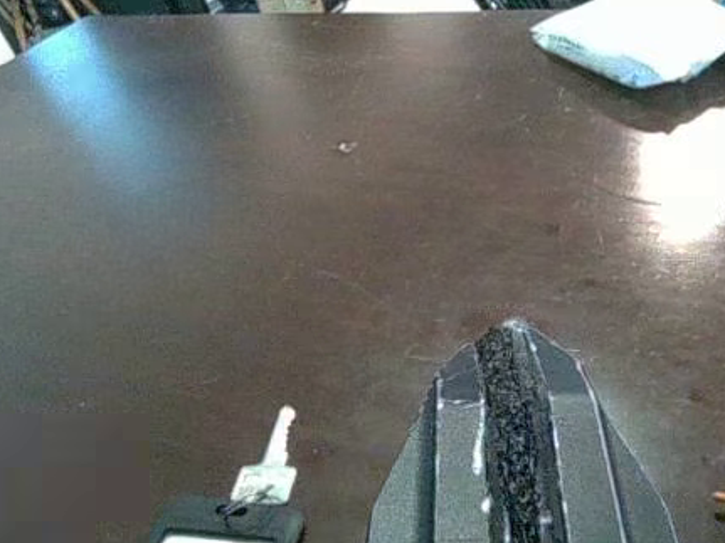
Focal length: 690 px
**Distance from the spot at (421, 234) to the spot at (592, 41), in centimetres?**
Roughly 22.1 cm.

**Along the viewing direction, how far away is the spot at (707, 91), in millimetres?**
I'd say 459 mm.

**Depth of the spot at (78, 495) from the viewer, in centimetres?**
31.7 cm or so.

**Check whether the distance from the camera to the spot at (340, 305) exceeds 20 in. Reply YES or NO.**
NO

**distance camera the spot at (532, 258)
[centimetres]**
Looks like 36.6 cm.

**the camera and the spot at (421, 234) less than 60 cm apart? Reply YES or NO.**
YES

